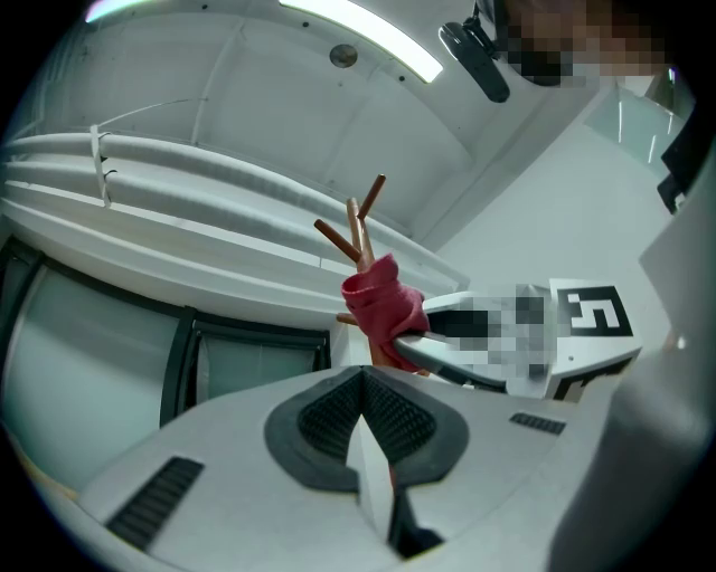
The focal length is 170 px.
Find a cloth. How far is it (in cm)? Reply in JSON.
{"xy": [386, 308], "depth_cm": 13.2}
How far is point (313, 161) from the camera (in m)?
1.388
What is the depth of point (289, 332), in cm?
102.1
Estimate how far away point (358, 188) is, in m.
1.701
